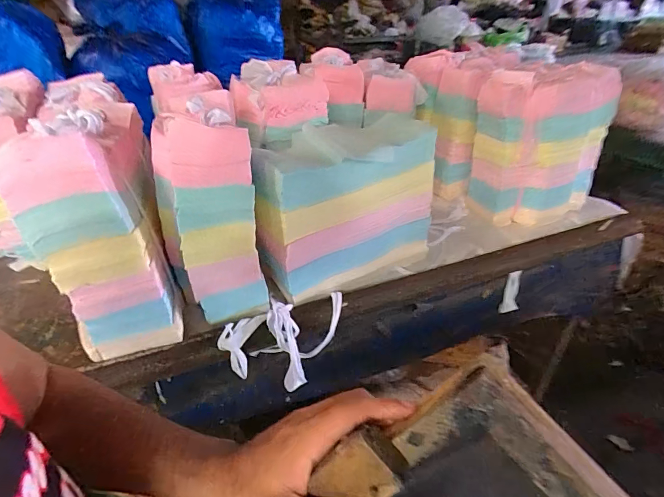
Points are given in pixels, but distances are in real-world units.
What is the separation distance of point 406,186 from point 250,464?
0.530 meters

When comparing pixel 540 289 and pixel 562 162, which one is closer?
pixel 562 162

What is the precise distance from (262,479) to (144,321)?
1.282 ft

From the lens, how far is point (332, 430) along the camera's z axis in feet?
0.904

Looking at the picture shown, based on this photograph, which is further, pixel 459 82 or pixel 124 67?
pixel 124 67

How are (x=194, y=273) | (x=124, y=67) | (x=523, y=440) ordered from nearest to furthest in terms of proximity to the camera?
(x=523, y=440), (x=194, y=273), (x=124, y=67)

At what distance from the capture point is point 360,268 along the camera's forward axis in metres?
0.731

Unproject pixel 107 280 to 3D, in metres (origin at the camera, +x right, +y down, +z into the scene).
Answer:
(-0.311, 0.045, 0.525)

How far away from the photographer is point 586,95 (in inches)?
34.07

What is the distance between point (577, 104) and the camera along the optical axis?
34.59 inches

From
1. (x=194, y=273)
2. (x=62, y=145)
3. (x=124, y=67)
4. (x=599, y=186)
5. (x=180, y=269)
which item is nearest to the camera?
(x=62, y=145)

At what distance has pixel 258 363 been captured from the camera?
0.728 m

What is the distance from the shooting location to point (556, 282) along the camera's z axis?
3.392 ft

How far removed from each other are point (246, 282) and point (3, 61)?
1.145m

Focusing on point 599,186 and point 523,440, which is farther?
point 599,186

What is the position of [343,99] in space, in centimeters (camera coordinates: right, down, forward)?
(2.8, -35.2, 89.4)

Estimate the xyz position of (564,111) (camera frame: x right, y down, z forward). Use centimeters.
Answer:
(54.4, -32.2, 88.5)

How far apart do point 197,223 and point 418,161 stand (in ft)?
1.309

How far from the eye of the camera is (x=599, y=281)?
109.4cm

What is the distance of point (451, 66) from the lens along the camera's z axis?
1045 millimetres

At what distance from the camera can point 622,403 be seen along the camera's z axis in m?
1.882

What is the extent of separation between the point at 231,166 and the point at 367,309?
0.373 metres

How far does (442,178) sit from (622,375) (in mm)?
1742
